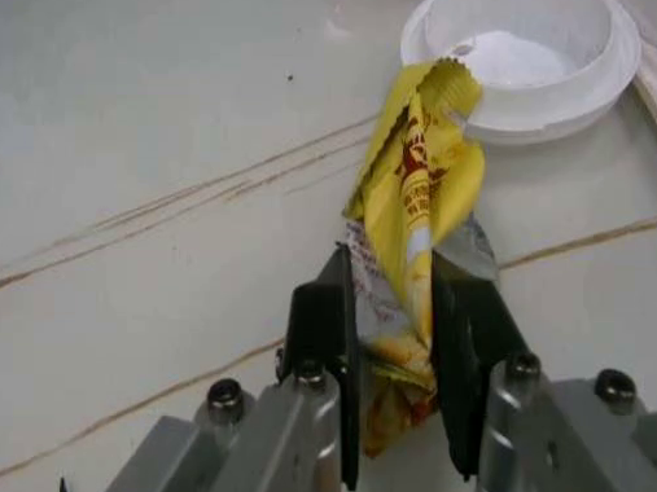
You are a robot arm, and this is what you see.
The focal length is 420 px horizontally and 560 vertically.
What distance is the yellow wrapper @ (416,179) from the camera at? approx. 13.6 cm
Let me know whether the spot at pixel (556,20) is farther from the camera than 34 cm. no
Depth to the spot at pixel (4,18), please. approx. 35.8 cm
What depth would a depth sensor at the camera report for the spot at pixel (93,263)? approx. 17.7 cm
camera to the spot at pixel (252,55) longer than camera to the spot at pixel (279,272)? yes
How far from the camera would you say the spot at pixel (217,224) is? approx. 17.5 cm
